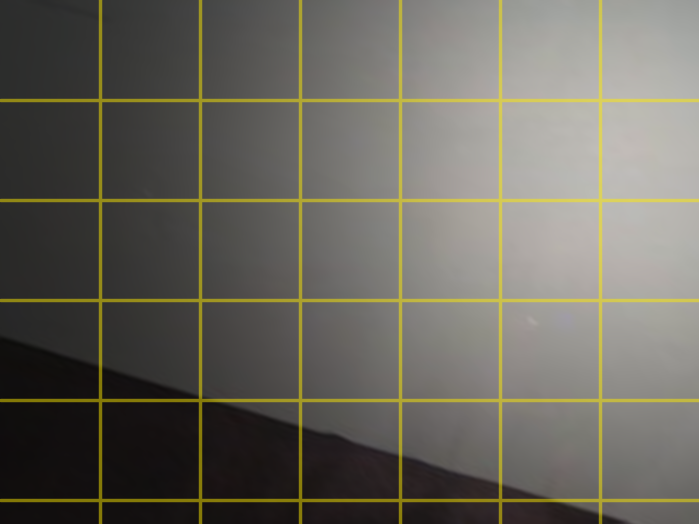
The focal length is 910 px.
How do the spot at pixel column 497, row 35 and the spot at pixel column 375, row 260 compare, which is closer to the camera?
The spot at pixel column 497, row 35.
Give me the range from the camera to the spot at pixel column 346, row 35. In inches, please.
23.2 in.
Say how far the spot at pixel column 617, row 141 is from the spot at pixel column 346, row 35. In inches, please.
7.2 in.
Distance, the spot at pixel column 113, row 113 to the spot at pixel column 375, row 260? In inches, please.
8.4 in.
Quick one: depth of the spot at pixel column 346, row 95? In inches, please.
24.0 in.
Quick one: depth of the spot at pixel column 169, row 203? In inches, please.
27.0 in.
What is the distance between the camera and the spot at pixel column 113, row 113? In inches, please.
25.8 in.
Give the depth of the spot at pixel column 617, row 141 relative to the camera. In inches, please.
22.7 in.
